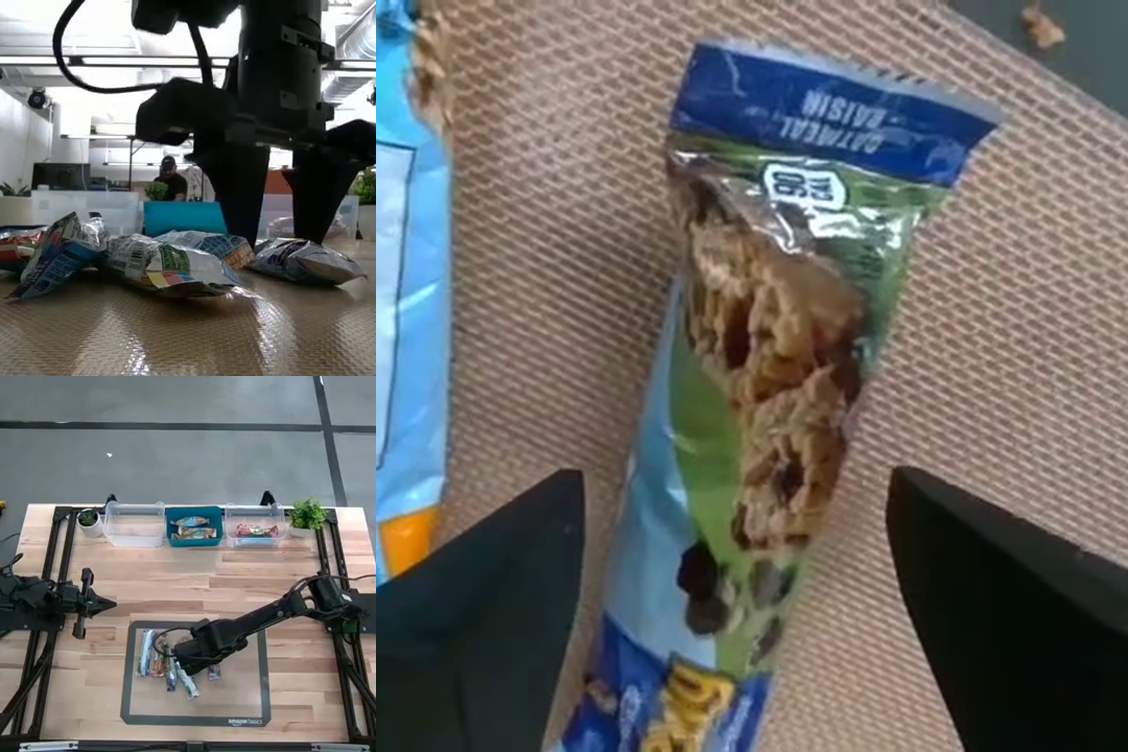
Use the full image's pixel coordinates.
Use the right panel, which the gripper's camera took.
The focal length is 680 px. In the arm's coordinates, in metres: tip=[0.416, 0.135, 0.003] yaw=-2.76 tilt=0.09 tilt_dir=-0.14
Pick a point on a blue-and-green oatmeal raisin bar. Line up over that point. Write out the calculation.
Blue-and-green oatmeal raisin bar: at (767, 398)
Going straight down, the gripper lands at: (734, 494)
Offset right in the picture ≈ 0.004 m
Offset up in the picture ≈ 0.022 m
Picture right, in the arm's axes = (cos(yaw), sin(yaw)) = (cos(-2.76), sin(-2.76)) = (-0.928, -0.372)
Picture up, in the arm's axes = (-sin(yaw), cos(yaw)) = (0.372, -0.928)
Move = offset right · picture right + offset up · picture up = 0.004 · (-0.928, -0.372) + 0.022 · (0.372, -0.928) = (0.004, -0.022) m
Goal = tip + move = (0.416, 0.135) + (0.004, -0.022) = (0.420, 0.113) m
Length of the move = √(0.004² + (-0.022)²) = 0.022 m
Already lined up (within 0.02 m)? 0.022 ≥ 0.02, so no
